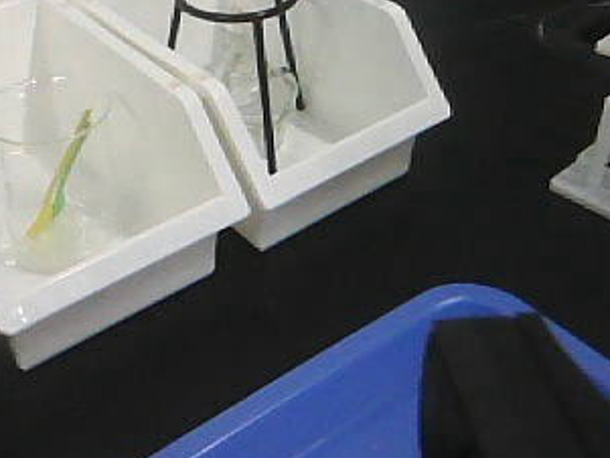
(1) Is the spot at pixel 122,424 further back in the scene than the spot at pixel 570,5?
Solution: no
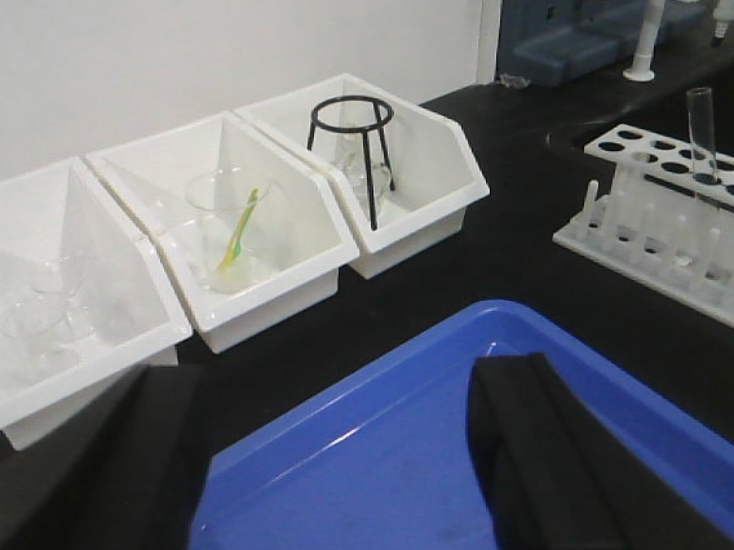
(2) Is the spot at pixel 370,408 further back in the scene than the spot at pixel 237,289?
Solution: no
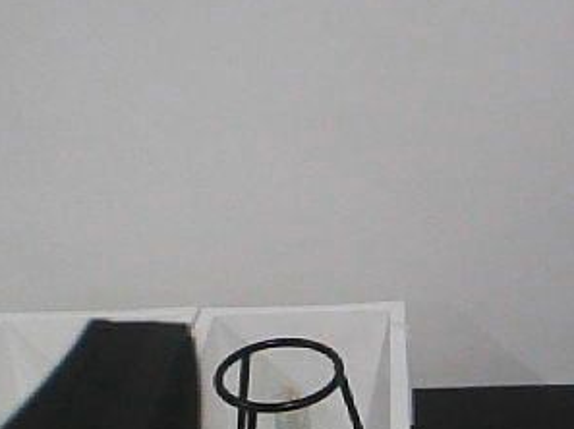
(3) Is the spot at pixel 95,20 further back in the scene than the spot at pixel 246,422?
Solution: yes
